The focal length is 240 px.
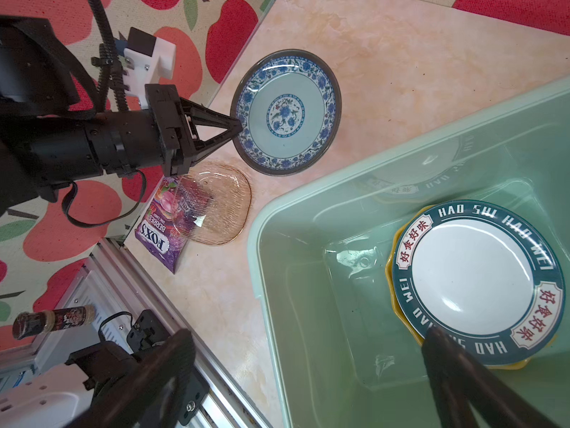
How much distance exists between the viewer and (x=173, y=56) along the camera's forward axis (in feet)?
0.965

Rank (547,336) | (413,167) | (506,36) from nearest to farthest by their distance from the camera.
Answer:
(413,167), (547,336), (506,36)

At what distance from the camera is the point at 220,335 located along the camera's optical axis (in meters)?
0.444

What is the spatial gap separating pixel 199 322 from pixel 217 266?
99mm

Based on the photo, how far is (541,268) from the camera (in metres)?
0.251

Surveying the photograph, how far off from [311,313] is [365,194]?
14.4 centimetres

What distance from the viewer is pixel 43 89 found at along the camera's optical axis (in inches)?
8.14

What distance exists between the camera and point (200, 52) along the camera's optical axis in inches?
21.54

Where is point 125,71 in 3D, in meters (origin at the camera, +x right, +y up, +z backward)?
(-0.174, 0.147, -0.275)

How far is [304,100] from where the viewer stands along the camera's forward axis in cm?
30.2

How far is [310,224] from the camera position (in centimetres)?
27.8

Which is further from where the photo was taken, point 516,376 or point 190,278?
point 190,278

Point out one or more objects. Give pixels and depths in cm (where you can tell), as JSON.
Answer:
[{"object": "yellow plate", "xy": [388, 265], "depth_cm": 32.7}, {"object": "amber-tinted clear glass plate", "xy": [221, 207]}, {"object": "small blue-patterned plate", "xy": [287, 111], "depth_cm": 31.1}]

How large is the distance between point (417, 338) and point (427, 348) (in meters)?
0.263

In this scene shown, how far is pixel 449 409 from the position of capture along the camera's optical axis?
0.073 m

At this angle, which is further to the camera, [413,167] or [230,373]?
[230,373]

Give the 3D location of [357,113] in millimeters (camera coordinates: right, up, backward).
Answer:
(132, 171, -413)

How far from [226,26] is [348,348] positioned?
2.207 ft
